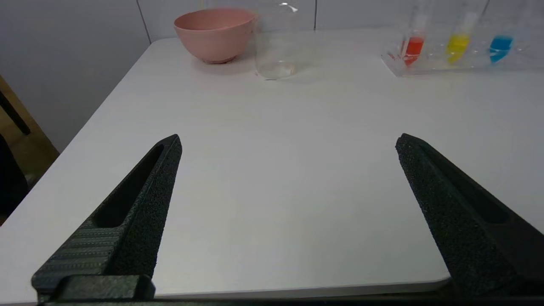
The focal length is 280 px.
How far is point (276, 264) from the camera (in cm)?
23.5
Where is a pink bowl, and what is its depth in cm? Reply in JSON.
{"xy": [199, 32], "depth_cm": 46.5}
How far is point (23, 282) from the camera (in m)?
0.235
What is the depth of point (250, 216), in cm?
27.3
